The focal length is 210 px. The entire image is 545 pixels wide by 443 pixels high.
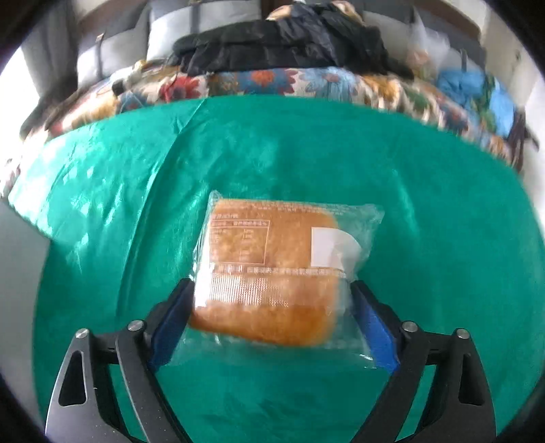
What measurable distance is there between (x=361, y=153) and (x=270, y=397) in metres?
0.206

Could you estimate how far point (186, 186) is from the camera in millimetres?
160

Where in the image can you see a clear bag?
(269, 276)

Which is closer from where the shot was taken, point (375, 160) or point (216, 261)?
point (216, 261)

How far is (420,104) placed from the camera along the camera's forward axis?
415mm

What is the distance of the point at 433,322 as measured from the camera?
0.103 m

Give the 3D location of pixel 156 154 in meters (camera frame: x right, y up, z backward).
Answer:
(-0.114, 0.071, -0.181)

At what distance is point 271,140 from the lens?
0.605ft

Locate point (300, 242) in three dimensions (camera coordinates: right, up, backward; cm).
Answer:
(1.4, -0.8, -9.5)

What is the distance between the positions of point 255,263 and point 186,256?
6.3 centimetres

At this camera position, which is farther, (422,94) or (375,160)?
(422,94)

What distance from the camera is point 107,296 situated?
11.4 centimetres

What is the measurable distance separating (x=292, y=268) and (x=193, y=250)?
0.073 m

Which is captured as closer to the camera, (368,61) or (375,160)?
(375,160)

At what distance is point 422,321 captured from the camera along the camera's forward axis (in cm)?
10.4

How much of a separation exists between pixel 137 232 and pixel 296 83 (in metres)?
0.511

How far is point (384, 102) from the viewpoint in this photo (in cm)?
44.6

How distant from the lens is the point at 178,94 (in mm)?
466

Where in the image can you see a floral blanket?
(273, 82)
